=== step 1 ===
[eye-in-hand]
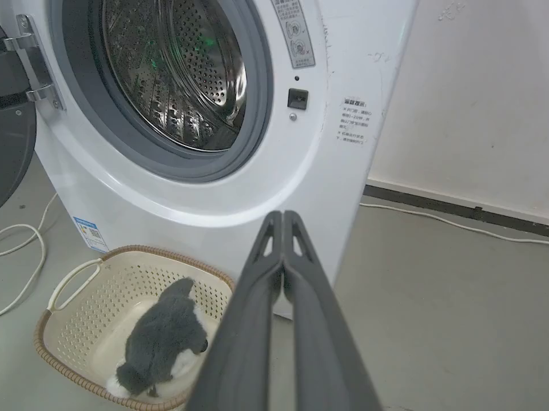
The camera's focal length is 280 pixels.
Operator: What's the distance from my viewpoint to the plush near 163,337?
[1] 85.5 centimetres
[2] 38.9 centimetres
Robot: 2
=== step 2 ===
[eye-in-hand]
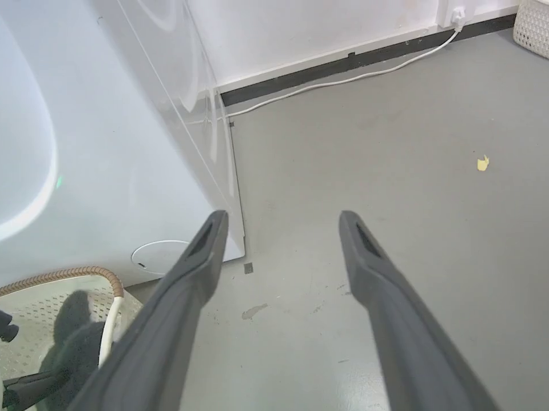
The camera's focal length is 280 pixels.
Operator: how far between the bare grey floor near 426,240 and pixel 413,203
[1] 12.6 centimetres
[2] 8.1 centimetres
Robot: 2
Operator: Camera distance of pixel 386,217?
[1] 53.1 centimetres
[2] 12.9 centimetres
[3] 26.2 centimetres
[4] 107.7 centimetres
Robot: 1
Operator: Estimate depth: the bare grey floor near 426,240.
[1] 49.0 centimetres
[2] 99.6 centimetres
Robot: 1
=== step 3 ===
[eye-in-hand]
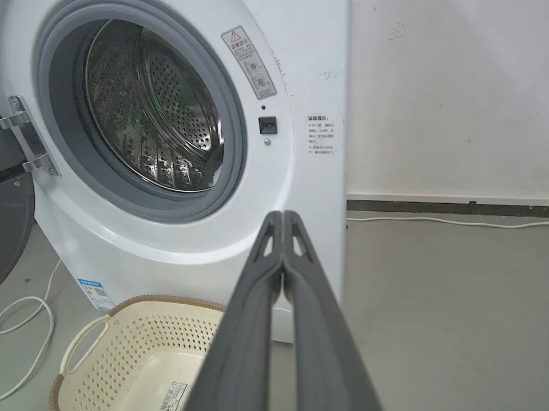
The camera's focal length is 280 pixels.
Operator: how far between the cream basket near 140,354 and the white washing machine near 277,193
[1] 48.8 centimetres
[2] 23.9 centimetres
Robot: 1
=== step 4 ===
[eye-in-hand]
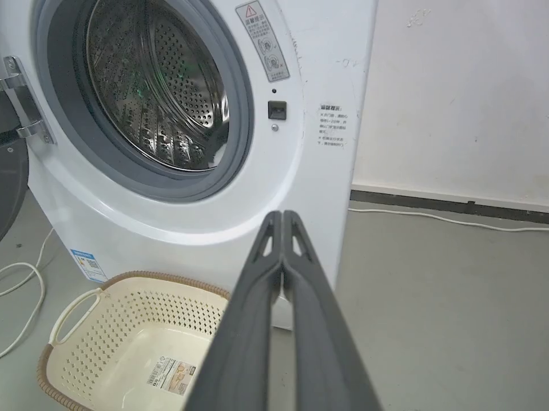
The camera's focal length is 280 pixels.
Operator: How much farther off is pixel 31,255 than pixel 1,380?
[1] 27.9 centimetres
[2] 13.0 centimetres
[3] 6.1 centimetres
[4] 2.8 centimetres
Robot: 1
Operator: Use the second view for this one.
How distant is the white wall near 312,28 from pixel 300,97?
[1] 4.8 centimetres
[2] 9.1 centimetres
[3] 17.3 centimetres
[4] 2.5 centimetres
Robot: 3
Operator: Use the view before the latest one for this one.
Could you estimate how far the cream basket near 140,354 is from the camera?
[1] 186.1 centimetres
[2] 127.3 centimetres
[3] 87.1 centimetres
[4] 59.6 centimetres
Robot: 4
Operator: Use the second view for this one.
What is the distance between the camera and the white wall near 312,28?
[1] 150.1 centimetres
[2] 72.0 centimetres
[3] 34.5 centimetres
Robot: 2
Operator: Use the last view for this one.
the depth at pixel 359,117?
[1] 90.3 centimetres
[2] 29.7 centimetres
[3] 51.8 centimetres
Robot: 2
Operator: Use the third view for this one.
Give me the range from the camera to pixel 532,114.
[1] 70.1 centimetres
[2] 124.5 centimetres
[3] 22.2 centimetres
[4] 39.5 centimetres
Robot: 1
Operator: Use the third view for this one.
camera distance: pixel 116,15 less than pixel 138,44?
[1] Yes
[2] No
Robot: 1
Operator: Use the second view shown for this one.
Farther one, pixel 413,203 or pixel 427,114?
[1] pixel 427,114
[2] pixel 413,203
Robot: 1
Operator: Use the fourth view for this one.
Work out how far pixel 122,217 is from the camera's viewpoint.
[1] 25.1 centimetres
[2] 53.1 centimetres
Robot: 2
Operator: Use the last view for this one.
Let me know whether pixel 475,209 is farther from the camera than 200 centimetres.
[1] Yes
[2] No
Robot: 2
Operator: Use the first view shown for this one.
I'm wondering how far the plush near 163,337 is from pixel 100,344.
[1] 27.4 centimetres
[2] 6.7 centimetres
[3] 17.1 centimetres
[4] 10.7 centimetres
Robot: 1
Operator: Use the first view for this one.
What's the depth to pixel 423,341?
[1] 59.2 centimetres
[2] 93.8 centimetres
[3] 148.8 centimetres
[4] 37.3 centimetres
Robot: 1
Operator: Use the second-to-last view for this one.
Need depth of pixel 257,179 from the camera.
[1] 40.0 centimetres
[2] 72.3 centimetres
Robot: 1
